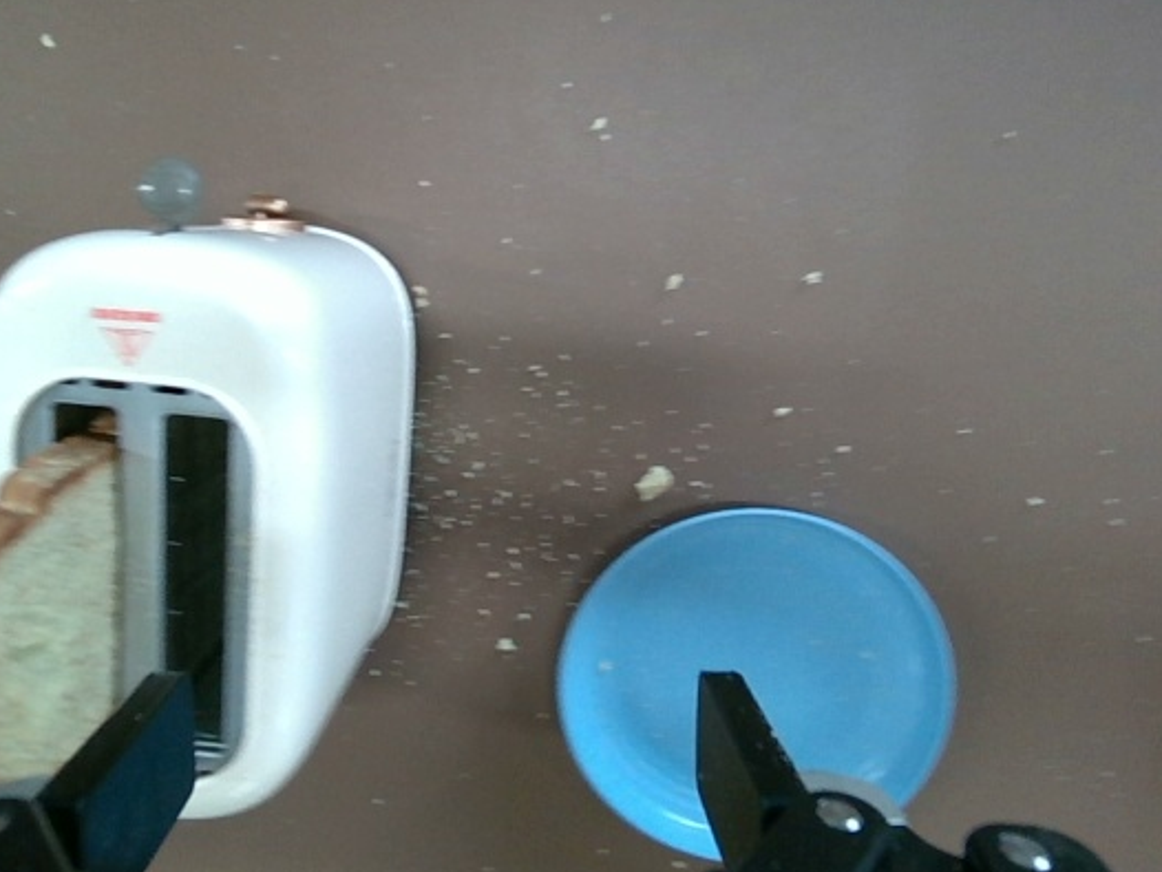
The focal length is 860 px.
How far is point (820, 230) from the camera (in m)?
0.420
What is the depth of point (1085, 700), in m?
0.447
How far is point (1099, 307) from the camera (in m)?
0.414
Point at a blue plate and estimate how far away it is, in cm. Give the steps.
Position in the image: (772, 594)
Endpoints: (565, 726), (941, 620)
Span in the image = sqrt((941 - 565)**2 + (726 - 620)**2) = 391 px
Physical span ~ 19.8 cm
Depth = focal length * physical span / span in the image = 860 * 19.8 / 391 = 43.5 cm
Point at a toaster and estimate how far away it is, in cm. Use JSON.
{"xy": [241, 347], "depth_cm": 28.9}
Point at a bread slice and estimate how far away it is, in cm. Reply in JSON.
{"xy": [12, 667], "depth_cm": 25.4}
